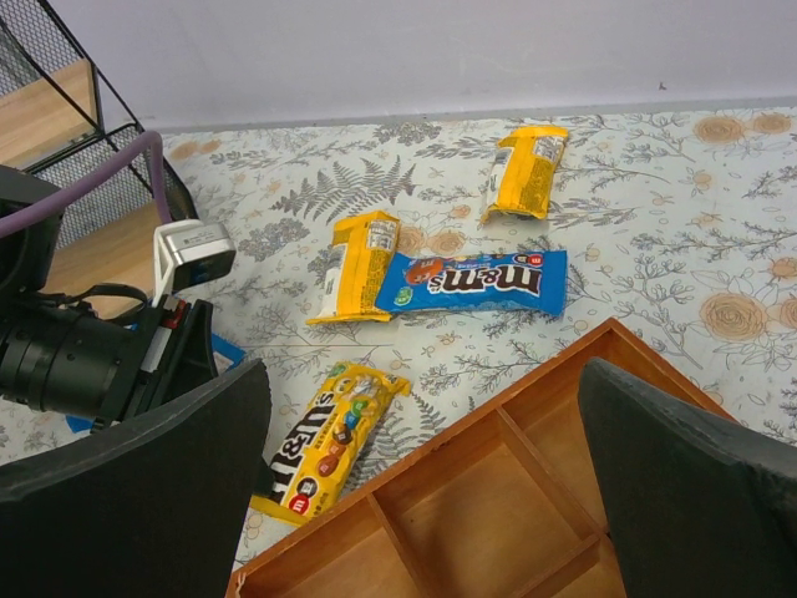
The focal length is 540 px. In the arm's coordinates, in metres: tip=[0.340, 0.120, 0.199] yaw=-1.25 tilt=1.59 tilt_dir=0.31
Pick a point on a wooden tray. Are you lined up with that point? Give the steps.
Wooden tray: at (477, 522)
Where the gripper would land if lowered vertically: (517, 562)
Gap right in the picture ≈ -0.021 m
Gap up in the picture ≈ 0.023 m
Picture right, in the arm's axes = (cos(yaw), sin(yaw)) = (cos(-1.25), sin(-1.25)) = (0.315, -0.949)
Picture up, in the arm's axes = (-sin(yaw), cos(yaw)) = (0.949, 0.315)
Move = gap right × picture right + gap up × picture up = -0.021 × (0.315, -0.949) + 0.023 × (0.949, 0.315) = (0.015, 0.027) m
Goal = tip + move = (0.340, 0.120) + (0.015, 0.027) = (0.355, 0.147) m
Length of the move = √(0.015² + 0.027²) = 0.031 m
Lined up (within 0.02 m)? 0.031 ≥ 0.02, so no
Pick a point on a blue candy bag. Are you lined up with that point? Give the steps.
Blue candy bag: at (503, 280)
Where the gripper would land if lowered vertically: (517, 562)
Gap right in the picture ≈ 0.014 m, ignoring height (the point only appears left of the landing spot because of the viewpoint)
Gap up in the picture ≈ 0.181 m
Picture right, in the arm's axes = (cos(yaw), sin(yaw)) = (cos(-1.25), sin(-1.25)) = (0.315, -0.949)
Picture up, in the arm's axes = (-sin(yaw), cos(yaw)) = (0.949, 0.315)
Move = gap right × picture right + gap up × picture up = 0.014 × (0.315, -0.949) + 0.181 × (0.949, 0.315) = (0.176, 0.044) m
Goal = tip + move = (0.340, 0.120) + (0.176, 0.044) = (0.516, 0.164) m
Length of the move = √(0.176² + 0.044²) = 0.181 m
Lined up (within 0.02 m)? 0.181 ≥ 0.02, so no
